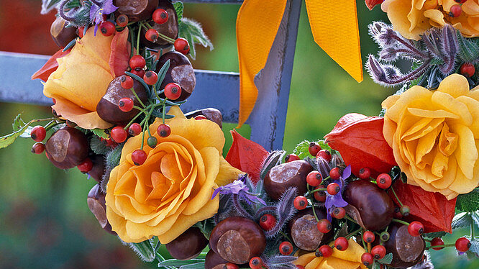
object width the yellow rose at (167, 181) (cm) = 8
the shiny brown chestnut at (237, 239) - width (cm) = 3
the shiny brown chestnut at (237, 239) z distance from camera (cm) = 59
